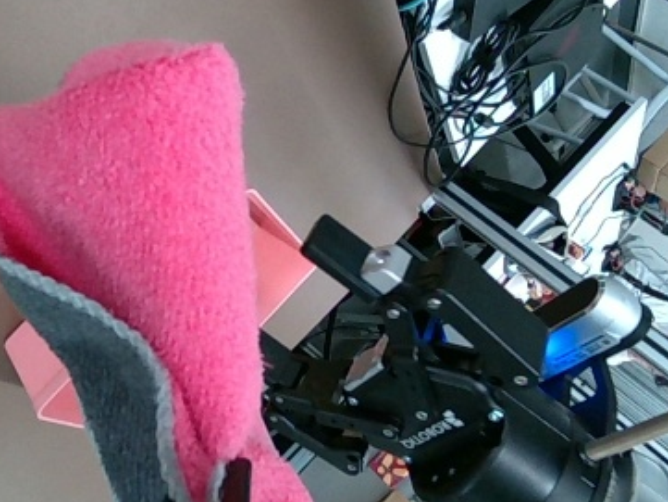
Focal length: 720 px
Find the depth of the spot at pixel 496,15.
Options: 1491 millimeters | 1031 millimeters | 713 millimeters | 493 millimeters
1031 millimeters
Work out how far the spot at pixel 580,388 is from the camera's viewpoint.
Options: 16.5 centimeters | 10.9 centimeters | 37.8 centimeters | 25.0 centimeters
37.8 centimeters
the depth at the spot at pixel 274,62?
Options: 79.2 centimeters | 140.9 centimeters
79.2 centimeters
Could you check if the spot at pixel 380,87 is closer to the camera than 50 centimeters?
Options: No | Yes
No
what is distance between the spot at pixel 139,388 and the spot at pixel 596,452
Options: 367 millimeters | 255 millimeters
255 millimeters
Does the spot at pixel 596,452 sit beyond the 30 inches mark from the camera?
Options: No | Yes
No
